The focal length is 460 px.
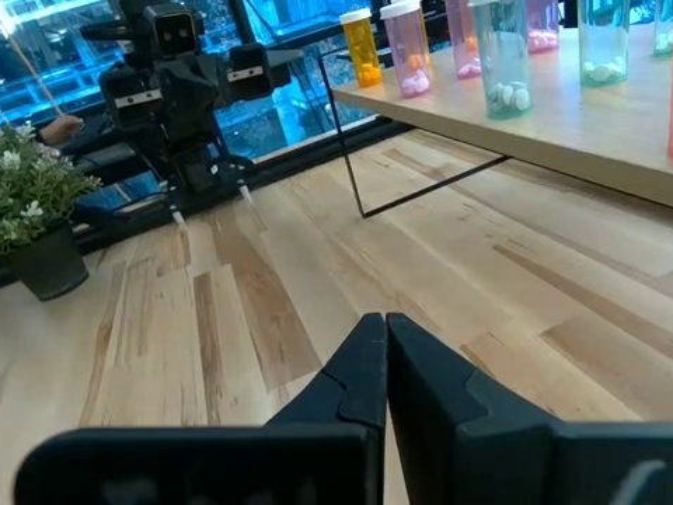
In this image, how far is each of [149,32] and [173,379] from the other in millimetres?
392

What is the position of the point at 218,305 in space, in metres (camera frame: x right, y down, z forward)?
(-0.115, 0.051, 0.445)

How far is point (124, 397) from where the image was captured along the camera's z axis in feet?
1.194

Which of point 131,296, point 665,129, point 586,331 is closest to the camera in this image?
point 665,129

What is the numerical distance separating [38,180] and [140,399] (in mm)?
299

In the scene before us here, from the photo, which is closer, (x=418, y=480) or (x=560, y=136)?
(x=418, y=480)

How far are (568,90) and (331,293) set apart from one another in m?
0.245

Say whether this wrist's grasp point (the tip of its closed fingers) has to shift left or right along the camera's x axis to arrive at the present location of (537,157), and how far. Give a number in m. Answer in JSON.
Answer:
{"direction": "right", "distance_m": 0.073}

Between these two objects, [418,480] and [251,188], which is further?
[251,188]

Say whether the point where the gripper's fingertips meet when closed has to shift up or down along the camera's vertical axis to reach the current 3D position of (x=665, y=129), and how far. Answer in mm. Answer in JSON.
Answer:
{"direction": "up", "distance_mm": 65}

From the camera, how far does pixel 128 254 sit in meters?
0.629

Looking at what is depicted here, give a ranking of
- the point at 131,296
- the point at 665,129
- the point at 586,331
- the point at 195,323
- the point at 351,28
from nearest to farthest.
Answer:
the point at 665,129 → the point at 586,331 → the point at 351,28 → the point at 195,323 → the point at 131,296

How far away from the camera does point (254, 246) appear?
540 millimetres

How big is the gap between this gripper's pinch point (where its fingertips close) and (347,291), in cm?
29.7

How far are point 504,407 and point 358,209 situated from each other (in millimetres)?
489

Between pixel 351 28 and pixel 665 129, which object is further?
pixel 351 28

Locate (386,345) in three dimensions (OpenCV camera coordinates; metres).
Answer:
(0.009, 0.018, 0.086)

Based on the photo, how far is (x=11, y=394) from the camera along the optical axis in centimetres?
41.0

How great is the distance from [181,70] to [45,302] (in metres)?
0.328

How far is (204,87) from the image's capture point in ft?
1.673

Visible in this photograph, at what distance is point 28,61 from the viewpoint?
3.057 metres

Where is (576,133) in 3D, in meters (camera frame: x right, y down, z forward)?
(0.100, -0.049, 0.185)

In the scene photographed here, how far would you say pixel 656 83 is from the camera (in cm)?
21.2

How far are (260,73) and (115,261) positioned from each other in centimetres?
31.4

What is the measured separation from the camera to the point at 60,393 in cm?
39.1

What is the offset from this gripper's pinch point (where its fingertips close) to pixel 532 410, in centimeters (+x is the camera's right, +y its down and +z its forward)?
(1.4, 0.3, -4.7)

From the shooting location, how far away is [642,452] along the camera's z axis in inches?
1.37
